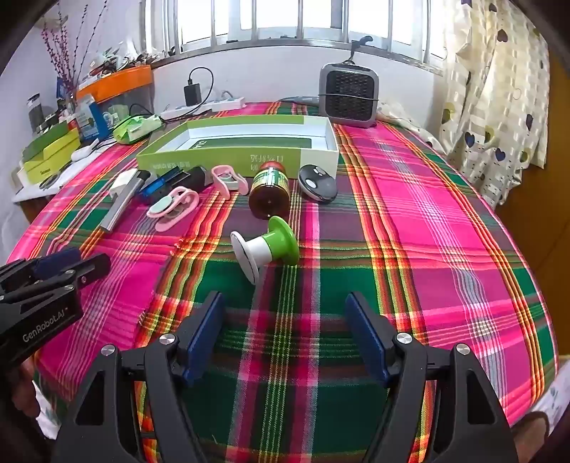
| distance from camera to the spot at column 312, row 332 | 11.0 centimeters |
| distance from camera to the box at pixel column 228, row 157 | 20.9 centimeters |
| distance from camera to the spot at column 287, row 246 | 12.6 centimeters |
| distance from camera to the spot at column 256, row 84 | 56.1 centimeters |
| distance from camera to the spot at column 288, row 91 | 56.9 centimeters |
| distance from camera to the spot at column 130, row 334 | 10.2 centimeters |
